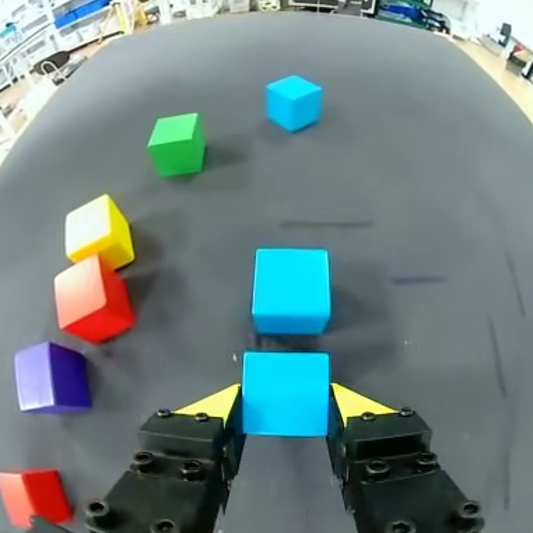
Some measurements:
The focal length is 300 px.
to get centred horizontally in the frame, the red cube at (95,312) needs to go right.
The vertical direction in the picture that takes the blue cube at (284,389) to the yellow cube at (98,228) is up.
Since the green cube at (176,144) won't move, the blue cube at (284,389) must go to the left in the image to meet it.
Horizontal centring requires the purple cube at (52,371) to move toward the right.
